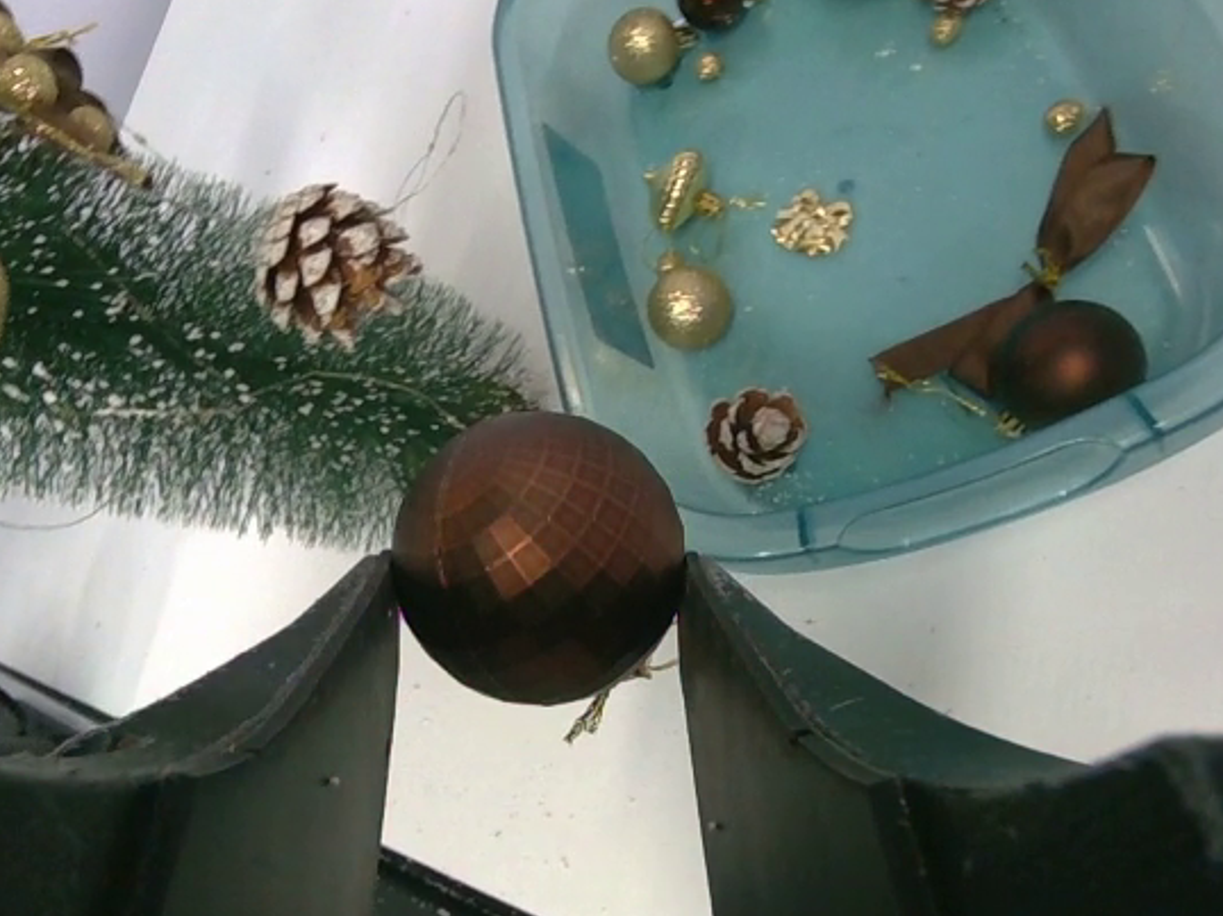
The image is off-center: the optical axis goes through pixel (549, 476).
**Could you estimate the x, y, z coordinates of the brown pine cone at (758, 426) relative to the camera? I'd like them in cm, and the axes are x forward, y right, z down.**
(35.3, 8.3, -2.0)

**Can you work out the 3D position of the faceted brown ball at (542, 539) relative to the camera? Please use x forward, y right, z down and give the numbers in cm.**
(12.9, -0.1, 0.9)

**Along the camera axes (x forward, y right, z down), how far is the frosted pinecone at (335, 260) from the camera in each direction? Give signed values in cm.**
(19.6, -4.7, -4.8)

